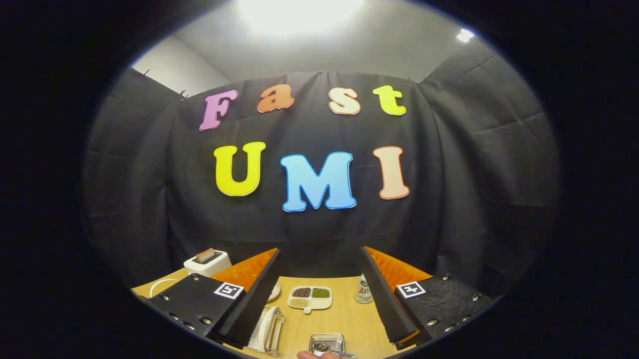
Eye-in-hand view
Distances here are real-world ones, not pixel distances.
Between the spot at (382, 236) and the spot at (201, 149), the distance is 1.115 meters.
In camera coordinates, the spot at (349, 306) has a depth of 0.404 meters.
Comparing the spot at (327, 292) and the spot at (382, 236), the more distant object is the spot at (382, 236).
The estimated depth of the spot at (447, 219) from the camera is 0.658 meters.
